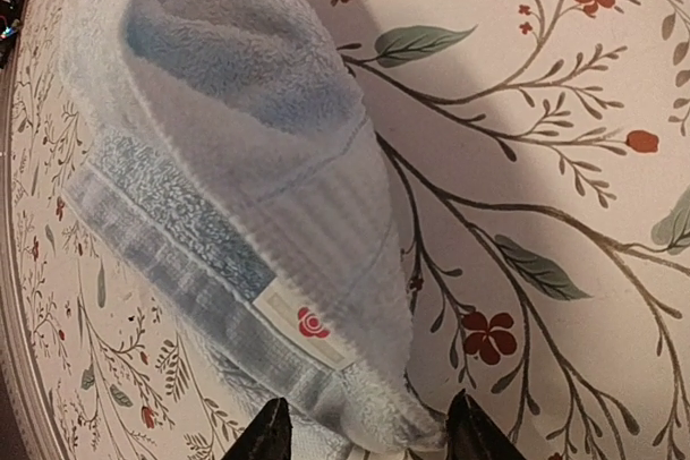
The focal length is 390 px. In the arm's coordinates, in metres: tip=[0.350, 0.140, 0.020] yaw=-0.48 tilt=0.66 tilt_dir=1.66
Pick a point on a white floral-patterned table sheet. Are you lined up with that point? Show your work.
White floral-patterned table sheet: pixel (542, 84)
Where the gripper would land if it went straight down: (388, 396)
Gap right in the image ≈ 0.049 m
Gap up in the image ≈ 0.088 m
Image right, in the arm's axes = (cos(yaw), sin(yaw)) = (cos(-0.48), sin(-0.48)) = (0.887, -0.462)
Image up, in the arm's axes = (-sin(yaw), cos(yaw)) = (0.462, 0.887)
Move = gap right * image right + gap up * image up = 0.049 * (0.887, -0.462) + 0.088 * (0.462, 0.887) = (0.084, 0.055) m
Target = tip + move = (0.350, 0.140) + (0.084, 0.055) = (0.434, 0.195) m
Length of the move = sqrt(0.084^2 + 0.055^2) = 0.100 m
Lined up (within 0.02 m)? 0.100 >= 0.02, so no
